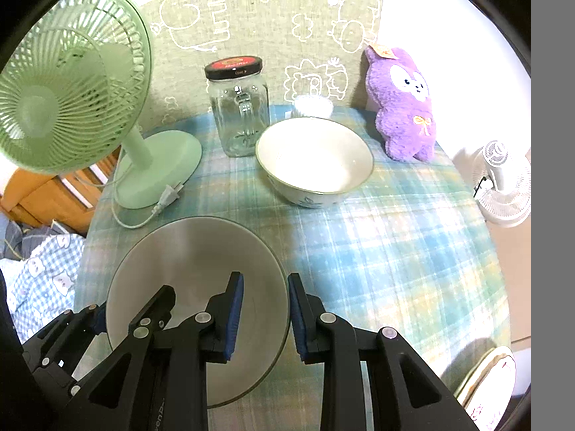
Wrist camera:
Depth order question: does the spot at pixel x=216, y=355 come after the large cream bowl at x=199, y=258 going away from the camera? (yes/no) No.
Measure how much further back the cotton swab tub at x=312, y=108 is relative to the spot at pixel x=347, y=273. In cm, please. About 3.5 cm.
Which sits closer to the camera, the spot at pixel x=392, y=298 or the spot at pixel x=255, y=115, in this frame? The spot at pixel x=392, y=298.
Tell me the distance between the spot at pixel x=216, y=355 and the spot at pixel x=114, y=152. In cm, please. About 47.5 cm.
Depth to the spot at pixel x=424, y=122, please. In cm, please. About 22.1 cm.
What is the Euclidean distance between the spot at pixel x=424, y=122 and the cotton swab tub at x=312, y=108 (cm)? About 19.5 cm.
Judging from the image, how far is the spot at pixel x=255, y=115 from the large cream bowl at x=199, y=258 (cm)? About 18.3 cm.
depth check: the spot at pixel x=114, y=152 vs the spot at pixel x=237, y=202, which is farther The spot at pixel x=114, y=152.
